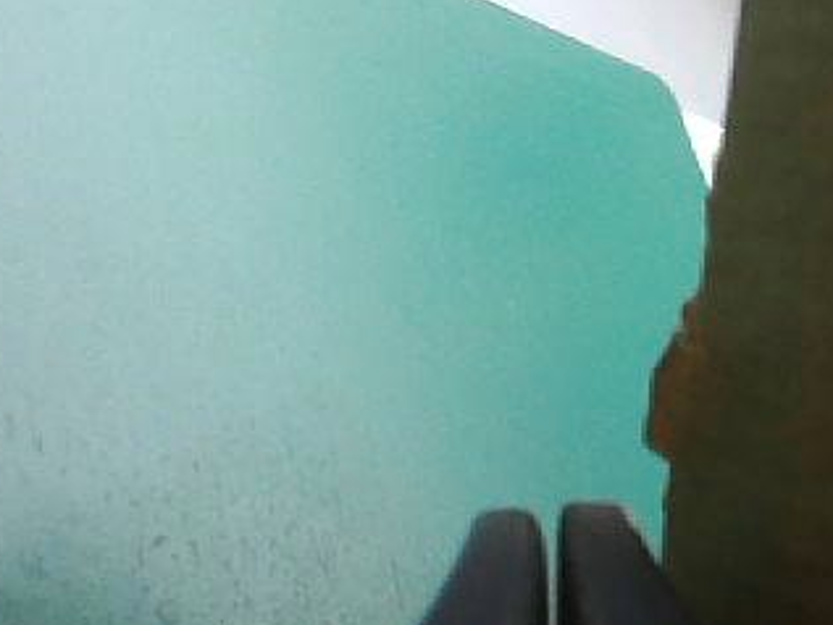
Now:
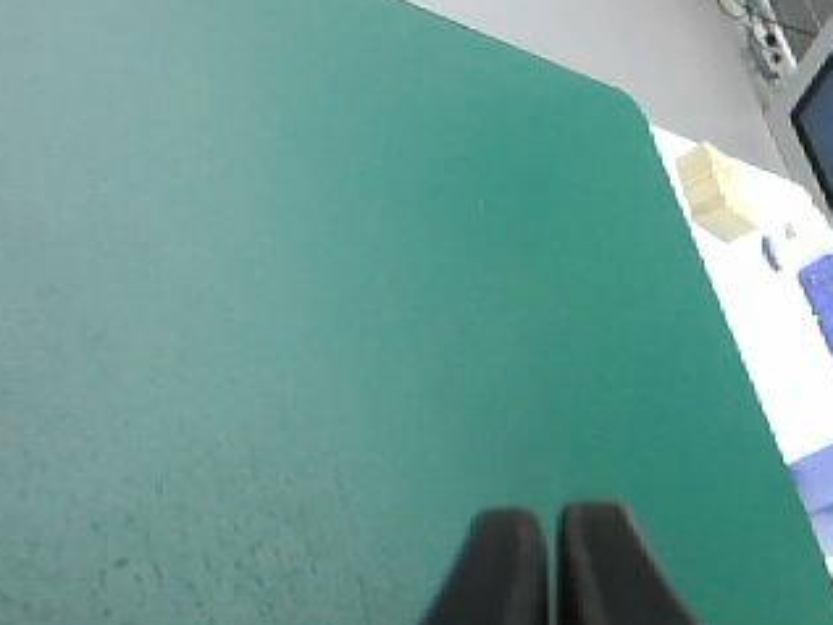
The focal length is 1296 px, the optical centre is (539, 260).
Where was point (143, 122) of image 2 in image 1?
[184, 99]
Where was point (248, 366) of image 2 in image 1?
[285, 346]
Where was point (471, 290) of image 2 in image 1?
[504, 274]
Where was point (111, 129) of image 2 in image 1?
[153, 107]
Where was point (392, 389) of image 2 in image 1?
[426, 372]
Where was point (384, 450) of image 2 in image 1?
[418, 433]
